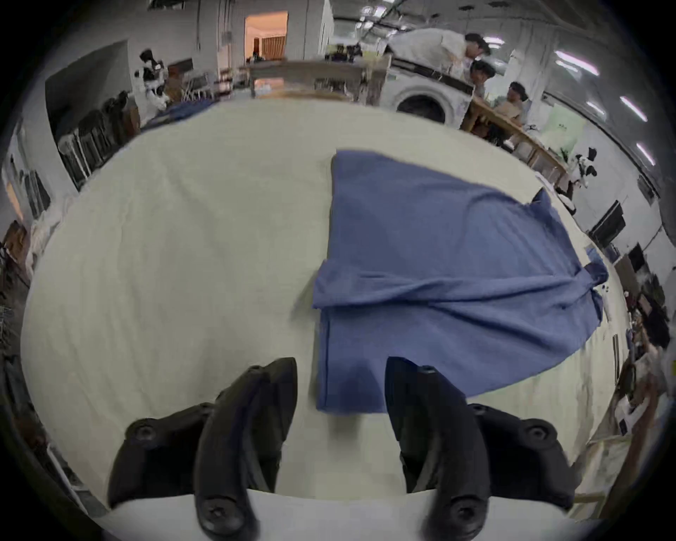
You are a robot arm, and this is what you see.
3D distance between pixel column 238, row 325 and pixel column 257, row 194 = 15.0 centimetres.
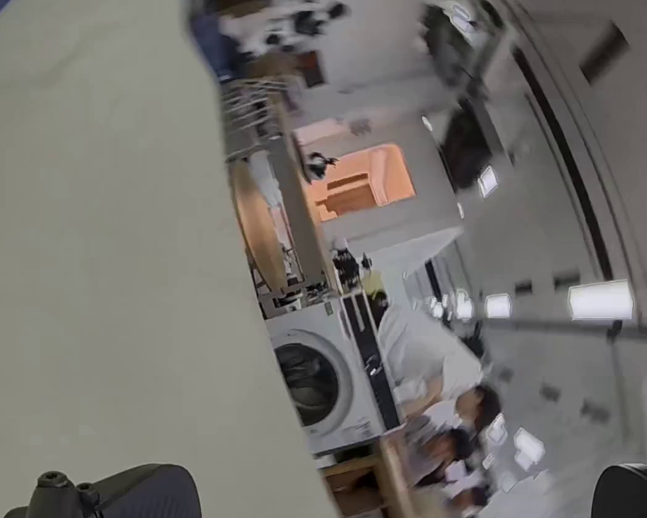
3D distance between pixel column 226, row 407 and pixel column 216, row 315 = 15.5 centimetres.
